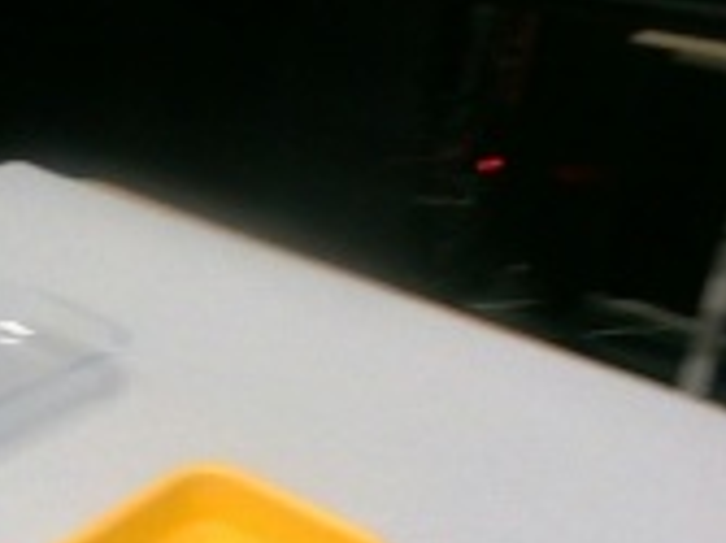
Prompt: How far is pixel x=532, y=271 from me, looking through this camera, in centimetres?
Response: I'd estimate 219.8 centimetres.

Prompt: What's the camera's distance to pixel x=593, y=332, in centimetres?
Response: Close to 210.3 centimetres.

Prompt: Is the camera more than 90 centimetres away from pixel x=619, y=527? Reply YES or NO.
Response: NO.

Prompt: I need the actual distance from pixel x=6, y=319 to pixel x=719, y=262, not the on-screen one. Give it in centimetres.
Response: It's about 166.1 centimetres.

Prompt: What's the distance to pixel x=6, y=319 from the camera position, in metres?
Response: It's about 0.505 metres away.

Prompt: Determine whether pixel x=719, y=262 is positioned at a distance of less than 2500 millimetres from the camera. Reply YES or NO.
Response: YES.

